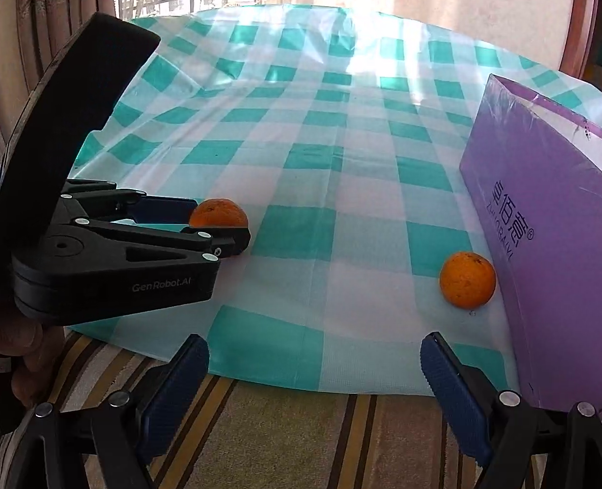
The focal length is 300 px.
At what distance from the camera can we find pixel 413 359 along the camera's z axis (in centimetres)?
14.0

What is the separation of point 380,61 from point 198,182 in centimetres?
50.0

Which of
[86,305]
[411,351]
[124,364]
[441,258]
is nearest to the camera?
[86,305]

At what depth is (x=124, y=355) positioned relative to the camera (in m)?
0.129

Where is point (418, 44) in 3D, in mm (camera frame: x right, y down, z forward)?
(248, -440, 504)

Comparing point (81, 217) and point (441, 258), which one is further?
point (441, 258)

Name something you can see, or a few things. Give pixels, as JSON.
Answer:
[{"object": "purple box", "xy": [593, 247]}]

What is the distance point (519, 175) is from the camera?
15.5cm

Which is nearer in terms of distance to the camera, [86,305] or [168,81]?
[86,305]

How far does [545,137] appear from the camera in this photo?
11.9cm

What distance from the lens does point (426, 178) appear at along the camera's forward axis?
0.912 feet

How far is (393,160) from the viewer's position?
0.297 meters

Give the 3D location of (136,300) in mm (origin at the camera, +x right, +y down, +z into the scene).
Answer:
(-58, 19, 93)

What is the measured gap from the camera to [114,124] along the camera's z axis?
0.368 metres

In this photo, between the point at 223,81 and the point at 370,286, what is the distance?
51.8cm

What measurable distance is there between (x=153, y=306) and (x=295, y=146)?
0.252 m

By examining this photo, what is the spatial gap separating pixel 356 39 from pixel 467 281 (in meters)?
0.598

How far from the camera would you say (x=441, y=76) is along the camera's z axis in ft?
1.627
